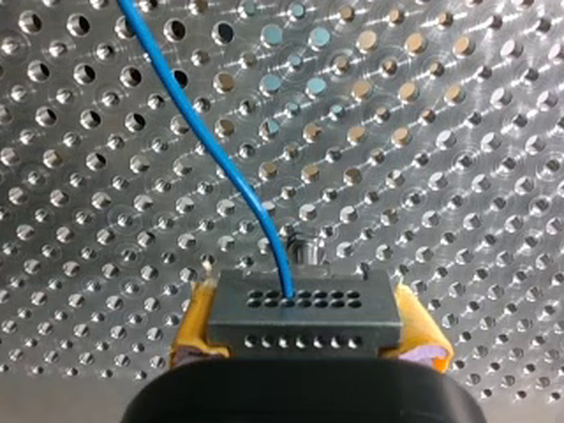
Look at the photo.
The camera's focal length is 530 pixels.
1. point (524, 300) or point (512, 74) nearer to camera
point (512, 74)
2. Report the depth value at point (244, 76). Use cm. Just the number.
23.2
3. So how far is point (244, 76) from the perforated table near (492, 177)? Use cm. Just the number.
12.3
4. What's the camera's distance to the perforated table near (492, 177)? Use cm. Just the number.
24.7
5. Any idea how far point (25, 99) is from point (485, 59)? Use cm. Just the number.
20.1
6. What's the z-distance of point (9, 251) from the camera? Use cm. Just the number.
27.8
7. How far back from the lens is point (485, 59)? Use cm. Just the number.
22.4
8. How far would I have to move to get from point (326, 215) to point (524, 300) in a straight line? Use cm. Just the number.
11.6
